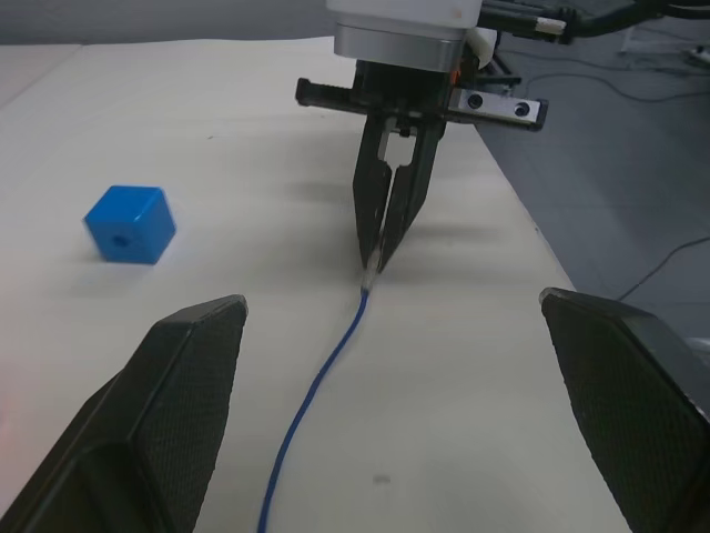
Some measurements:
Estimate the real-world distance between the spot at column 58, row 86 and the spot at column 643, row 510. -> 21.1 in.
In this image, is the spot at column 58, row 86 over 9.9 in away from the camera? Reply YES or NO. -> YES.
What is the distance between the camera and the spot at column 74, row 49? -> 20.1 in.
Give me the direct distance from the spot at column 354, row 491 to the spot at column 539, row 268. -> 5.6 in.
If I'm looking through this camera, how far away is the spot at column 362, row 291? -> 8.1 in.
